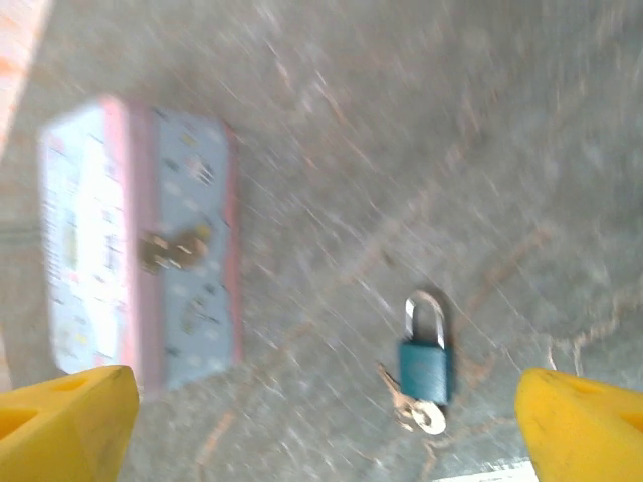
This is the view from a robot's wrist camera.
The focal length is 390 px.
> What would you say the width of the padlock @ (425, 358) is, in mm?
23 millimetres
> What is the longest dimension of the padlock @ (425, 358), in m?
About 0.049 metres.
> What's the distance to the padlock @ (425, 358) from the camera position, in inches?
7.0 inches.
